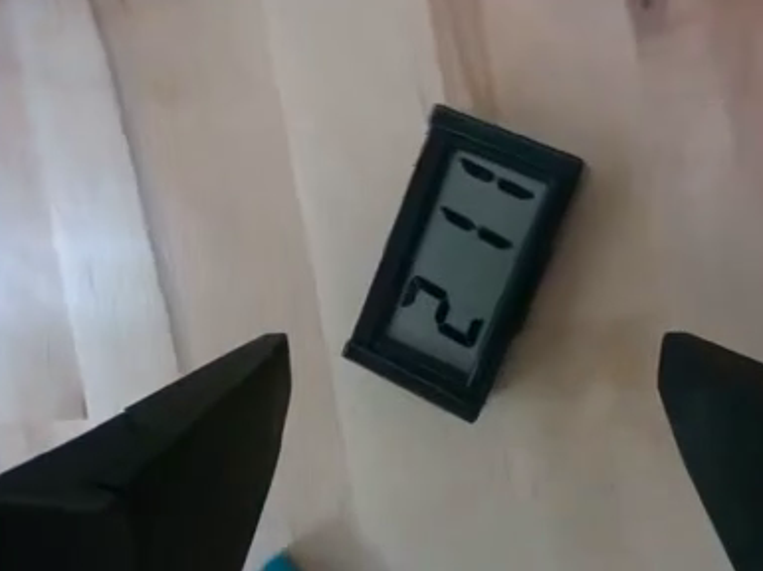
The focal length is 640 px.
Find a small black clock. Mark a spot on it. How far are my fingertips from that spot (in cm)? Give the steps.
Where the fingertips would meet: pixel (479, 356), depth ≈ 11.0 cm
Small black clock: pixel (462, 262), depth ≈ 14.1 cm
Forward = object depth - fingertip depth = 14.1 - 11.0 = 3.1 cm
Right of the fingertips ≈ -0.1 cm
Down from the fingertips ≈ -1.5 cm
Total distance = √(forward² + right² + down²) = √(3.1² + (-0.1)² + (-1.5)²) = 3.4 cm
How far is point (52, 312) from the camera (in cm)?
20.0
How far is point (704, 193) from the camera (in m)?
0.14
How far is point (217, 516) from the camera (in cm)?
7.8
